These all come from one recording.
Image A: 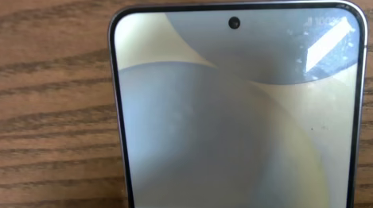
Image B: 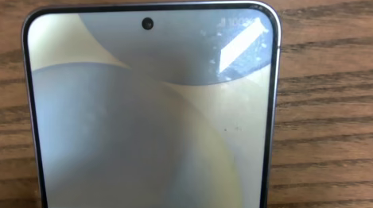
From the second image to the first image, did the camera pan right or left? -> left
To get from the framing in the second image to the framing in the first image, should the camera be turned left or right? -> left
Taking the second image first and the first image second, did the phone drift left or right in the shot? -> right
